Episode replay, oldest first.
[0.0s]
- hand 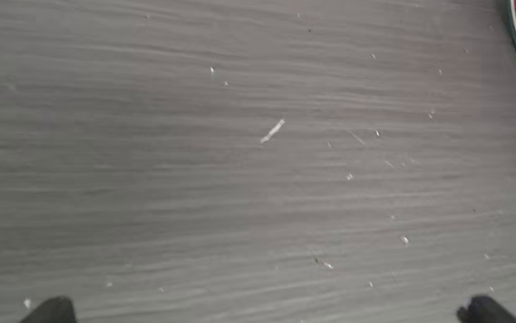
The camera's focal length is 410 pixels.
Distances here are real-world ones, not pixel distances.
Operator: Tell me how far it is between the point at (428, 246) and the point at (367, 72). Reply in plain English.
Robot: The estimated distance from the point at (367, 72) to the point at (428, 246) is 13 cm.
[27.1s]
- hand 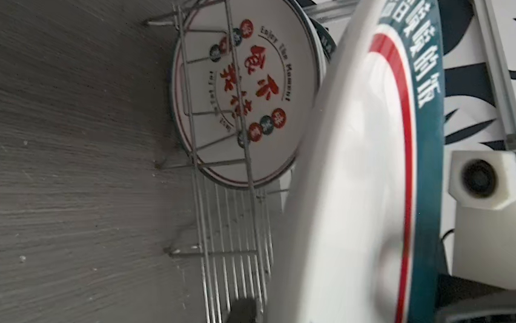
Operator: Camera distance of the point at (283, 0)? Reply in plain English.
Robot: Along the camera's viewing axis, the point at (283, 0) is 36 cm out.
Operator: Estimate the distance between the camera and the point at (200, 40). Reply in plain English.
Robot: The distance from the camera to the point at (200, 40) is 44 cm.
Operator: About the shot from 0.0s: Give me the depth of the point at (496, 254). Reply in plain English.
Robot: The camera is separated from the point at (496, 254) by 31 cm.
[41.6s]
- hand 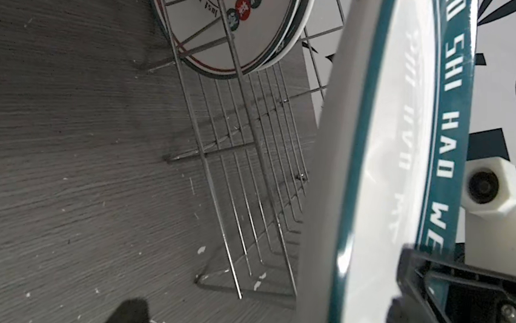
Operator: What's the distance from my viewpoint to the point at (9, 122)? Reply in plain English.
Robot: Seen from the camera, the point at (9, 122) lies at a depth of 26 cm.
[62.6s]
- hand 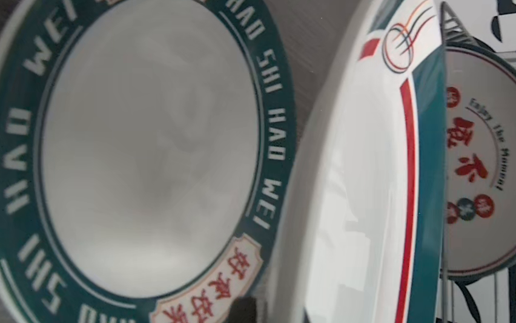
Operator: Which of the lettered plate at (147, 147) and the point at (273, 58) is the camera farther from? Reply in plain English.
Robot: Between the lettered plate at (147, 147) and the point at (273, 58), the more distant from the lens is the point at (273, 58).
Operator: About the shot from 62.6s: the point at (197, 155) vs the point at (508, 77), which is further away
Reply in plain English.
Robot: Comparing how far the point at (197, 155) and the point at (508, 77) are from the camera, the farther is the point at (508, 77).
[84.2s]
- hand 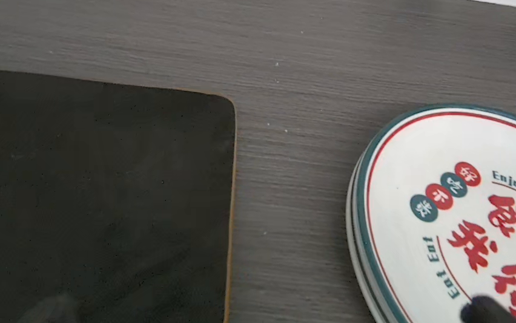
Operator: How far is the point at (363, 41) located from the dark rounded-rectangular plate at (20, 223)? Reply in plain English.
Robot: The vector from the point at (363, 41) to the dark rounded-rectangular plate at (20, 223) has a length of 33 cm.
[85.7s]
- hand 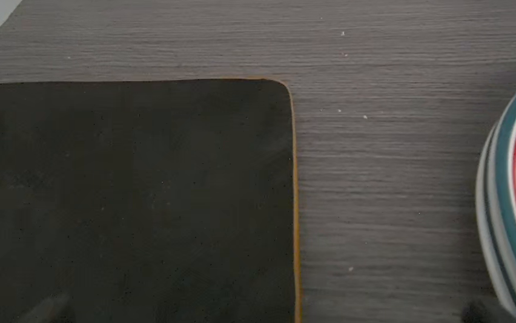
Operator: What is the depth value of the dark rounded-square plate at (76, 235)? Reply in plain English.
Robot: The distance from the camera to the dark rounded-square plate at (76, 235) comes out to 19 cm.
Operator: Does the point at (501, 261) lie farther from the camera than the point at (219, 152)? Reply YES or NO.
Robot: NO
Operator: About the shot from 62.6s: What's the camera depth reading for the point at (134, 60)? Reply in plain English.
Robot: The scene depth at the point at (134, 60) is 20 cm.
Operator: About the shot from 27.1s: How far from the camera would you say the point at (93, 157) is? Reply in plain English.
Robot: Relative to the camera, the point at (93, 157) sits at a depth of 35 cm.
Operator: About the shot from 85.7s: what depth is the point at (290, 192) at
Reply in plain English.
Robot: The depth of the point at (290, 192) is 19 cm.
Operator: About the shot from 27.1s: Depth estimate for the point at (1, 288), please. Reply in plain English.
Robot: The estimated depth of the point at (1, 288) from the camera is 27 cm.
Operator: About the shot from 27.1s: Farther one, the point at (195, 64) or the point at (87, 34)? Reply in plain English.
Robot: Comparing how far the point at (195, 64) and the point at (87, 34) are from the camera, the farther is the point at (195, 64).
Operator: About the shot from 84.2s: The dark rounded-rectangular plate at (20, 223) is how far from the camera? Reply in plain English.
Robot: From the lens, the dark rounded-rectangular plate at (20, 223) is about 25 cm away.
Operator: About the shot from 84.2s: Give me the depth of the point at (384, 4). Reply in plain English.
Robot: Relative to the camera, the point at (384, 4) sits at a depth of 44 cm.
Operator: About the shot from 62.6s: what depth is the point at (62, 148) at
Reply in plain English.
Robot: The distance from the camera to the point at (62, 148) is 17 cm.
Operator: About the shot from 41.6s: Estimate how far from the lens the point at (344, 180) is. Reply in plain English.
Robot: The depth of the point at (344, 180) is 7 cm.
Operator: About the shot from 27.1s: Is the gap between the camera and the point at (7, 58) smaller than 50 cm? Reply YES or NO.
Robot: YES
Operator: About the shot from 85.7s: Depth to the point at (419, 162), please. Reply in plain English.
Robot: The point at (419, 162) sits 21 cm from the camera.
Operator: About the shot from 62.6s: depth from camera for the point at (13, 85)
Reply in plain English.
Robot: The estimated depth of the point at (13, 85) from the camera is 14 cm.
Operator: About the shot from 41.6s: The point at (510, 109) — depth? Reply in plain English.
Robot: The point at (510, 109) sits 65 cm from the camera.
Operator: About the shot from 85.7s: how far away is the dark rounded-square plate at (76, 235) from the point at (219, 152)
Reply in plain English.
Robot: Taking depth into account, the point at (219, 152) and the dark rounded-square plate at (76, 235) are 7 cm apart.
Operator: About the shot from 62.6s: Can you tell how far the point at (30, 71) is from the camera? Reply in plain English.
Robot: Judging by eye, the point at (30, 71) is 15 cm from the camera.
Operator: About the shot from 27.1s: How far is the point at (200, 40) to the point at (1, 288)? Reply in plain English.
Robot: The point at (1, 288) lies at a distance from the point at (200, 40) of about 28 cm.
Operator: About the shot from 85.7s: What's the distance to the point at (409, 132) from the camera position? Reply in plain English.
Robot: The point at (409, 132) lies at roughly 22 cm from the camera.
